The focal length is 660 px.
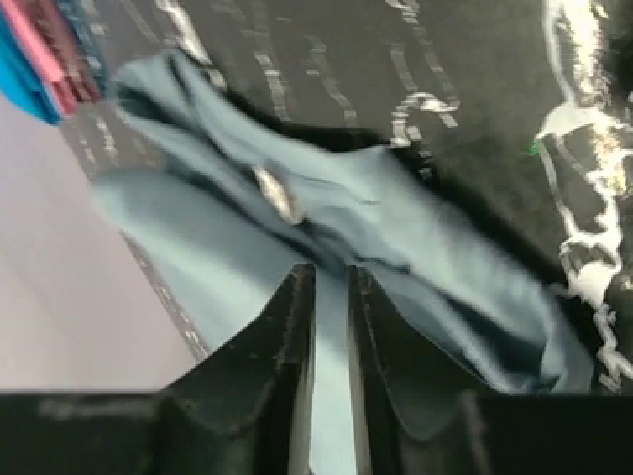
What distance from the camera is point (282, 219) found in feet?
0.919

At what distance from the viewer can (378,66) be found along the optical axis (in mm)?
182

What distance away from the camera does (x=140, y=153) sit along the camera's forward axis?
49.0 centimetres

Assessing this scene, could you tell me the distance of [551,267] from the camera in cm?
17.2

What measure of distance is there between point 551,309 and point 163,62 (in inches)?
8.53

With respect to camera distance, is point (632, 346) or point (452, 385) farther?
point (632, 346)

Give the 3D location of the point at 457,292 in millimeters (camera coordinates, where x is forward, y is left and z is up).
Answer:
(200, -43, -17)

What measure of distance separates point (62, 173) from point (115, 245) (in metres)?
0.117

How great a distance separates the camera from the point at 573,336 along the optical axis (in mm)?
174

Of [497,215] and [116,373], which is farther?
[116,373]

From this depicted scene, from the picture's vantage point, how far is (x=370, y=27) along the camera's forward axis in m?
0.175

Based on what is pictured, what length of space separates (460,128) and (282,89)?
0.293 feet

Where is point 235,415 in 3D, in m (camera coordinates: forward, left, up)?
(0.069, 0.008, -0.018)

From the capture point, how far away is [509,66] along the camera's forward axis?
14.2 cm

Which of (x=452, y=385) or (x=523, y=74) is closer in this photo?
(x=452, y=385)

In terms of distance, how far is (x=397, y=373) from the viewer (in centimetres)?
8.6

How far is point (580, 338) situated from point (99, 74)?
37.9cm

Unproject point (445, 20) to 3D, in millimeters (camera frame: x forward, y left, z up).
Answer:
(150, -30, 51)

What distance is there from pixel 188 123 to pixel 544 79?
215mm

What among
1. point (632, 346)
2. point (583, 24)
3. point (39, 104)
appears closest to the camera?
point (583, 24)

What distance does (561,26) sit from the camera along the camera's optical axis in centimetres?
12.4

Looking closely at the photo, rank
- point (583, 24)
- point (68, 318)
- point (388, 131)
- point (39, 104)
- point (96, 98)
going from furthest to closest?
point (68, 318)
point (39, 104)
point (96, 98)
point (388, 131)
point (583, 24)
